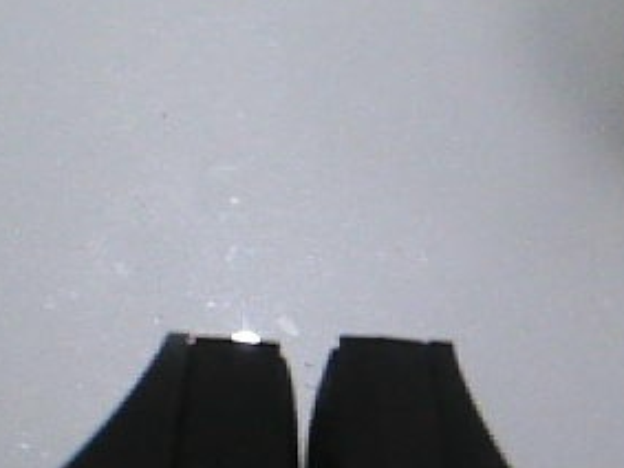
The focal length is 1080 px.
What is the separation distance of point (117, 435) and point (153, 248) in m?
0.305

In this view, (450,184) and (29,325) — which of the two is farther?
(450,184)

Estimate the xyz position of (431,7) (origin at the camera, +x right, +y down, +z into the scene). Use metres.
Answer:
(0.053, -0.101, 0.480)

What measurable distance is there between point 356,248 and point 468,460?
0.302 metres

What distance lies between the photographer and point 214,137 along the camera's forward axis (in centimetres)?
43.0

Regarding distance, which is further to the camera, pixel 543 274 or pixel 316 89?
pixel 316 89

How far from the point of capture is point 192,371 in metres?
0.107

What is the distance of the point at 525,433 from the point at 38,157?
211 millimetres

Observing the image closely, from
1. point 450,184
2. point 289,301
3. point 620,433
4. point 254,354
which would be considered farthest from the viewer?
point 450,184

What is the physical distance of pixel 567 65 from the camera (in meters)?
0.457

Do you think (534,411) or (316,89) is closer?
(534,411)

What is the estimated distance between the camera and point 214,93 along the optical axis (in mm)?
446

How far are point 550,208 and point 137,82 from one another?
17.6cm

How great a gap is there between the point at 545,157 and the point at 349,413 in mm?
338

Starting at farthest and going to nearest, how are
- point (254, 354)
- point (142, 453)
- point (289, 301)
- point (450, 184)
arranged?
point (450, 184) → point (289, 301) → point (254, 354) → point (142, 453)

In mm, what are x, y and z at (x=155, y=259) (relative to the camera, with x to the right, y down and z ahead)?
(-57, 9, 392)

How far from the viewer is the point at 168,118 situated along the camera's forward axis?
43.6 centimetres

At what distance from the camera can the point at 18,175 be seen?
416 millimetres

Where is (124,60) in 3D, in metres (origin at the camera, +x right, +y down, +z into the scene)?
(-0.080, -0.074, 0.457)

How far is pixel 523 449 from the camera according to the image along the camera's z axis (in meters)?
0.349

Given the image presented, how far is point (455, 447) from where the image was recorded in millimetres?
98

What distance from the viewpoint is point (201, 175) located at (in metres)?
0.418

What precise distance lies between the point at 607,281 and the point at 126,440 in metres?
0.320
